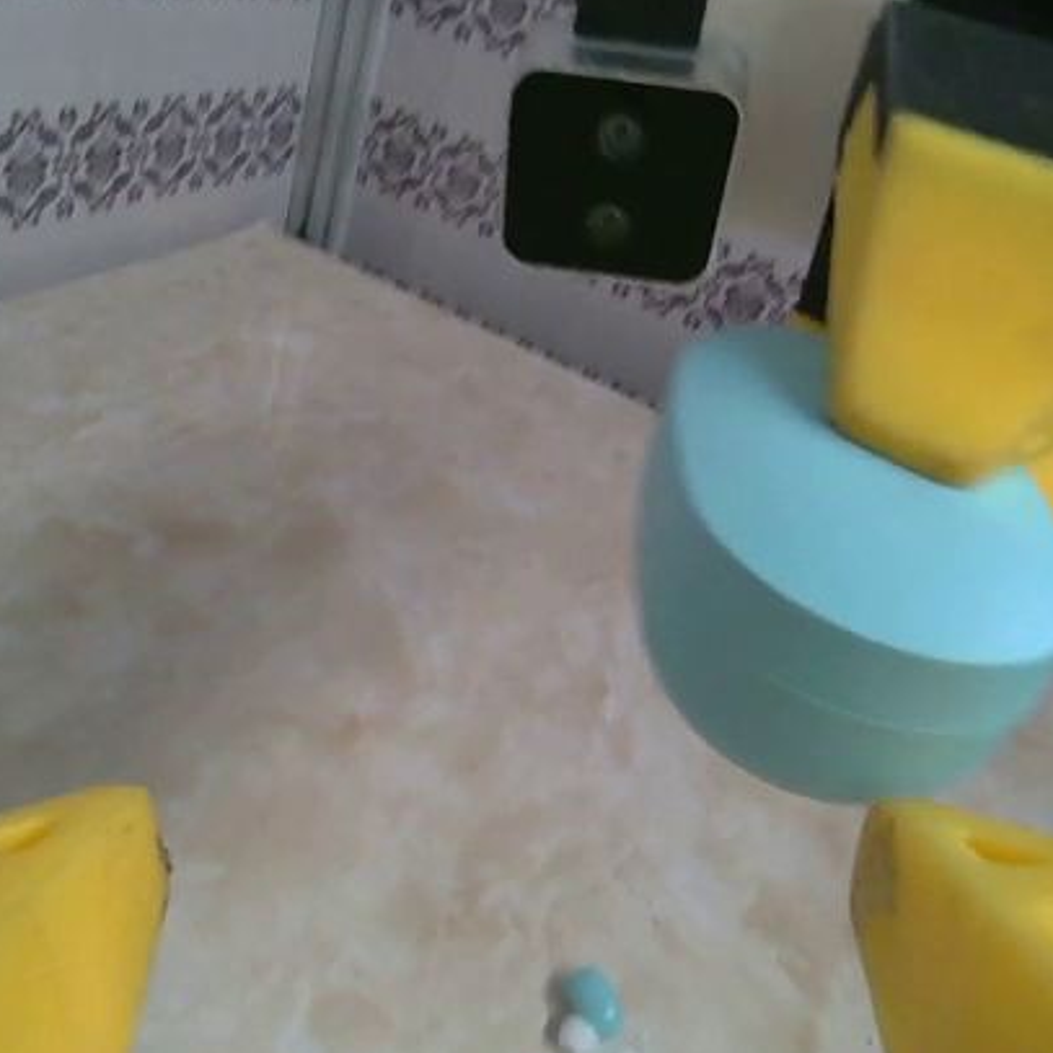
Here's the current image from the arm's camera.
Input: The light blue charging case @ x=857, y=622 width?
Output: Side to side, the width of the light blue charging case @ x=857, y=622 is about 4.1 cm.
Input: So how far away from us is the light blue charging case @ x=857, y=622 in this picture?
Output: Relative to the camera, the light blue charging case @ x=857, y=622 sits at a depth of 8.4 cm.
